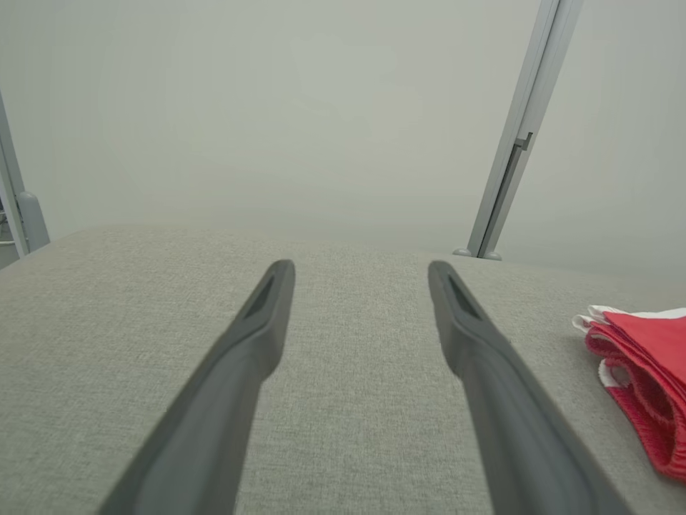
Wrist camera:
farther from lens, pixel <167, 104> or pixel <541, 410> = pixel <167, 104>
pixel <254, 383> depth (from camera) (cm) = 8
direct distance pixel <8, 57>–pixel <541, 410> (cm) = 100
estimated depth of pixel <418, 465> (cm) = 21
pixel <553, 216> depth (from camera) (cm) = 71
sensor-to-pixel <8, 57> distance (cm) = 67
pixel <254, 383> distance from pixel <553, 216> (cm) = 80
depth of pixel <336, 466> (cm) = 20
